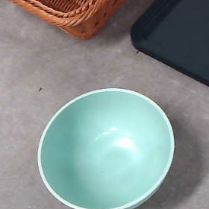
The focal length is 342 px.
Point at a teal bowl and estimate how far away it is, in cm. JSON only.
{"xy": [105, 149], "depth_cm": 35.0}
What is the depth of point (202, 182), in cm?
31.3
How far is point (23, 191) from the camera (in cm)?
36.6
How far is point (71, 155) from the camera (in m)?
0.345
